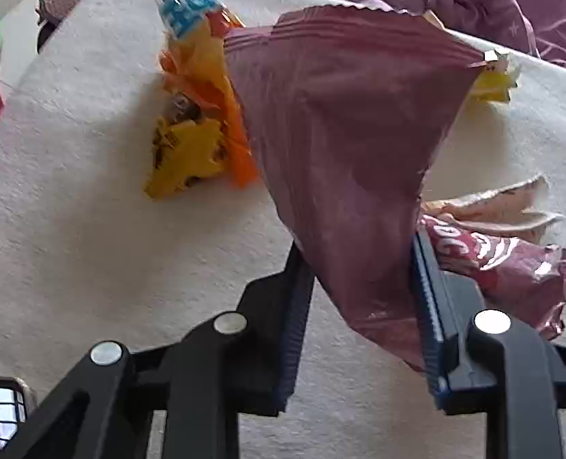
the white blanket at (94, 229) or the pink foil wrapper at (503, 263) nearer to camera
the pink foil wrapper
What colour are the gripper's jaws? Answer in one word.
Black
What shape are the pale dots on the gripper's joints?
Round, like small discs
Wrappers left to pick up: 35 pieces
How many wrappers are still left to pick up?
35 pieces
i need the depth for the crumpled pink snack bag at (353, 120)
about 8.5 cm
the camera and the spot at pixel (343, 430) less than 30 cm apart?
yes
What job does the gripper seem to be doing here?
It seems to be picking up empty wrappers from a pale cloth surface.
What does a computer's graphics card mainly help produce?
Images on the screen
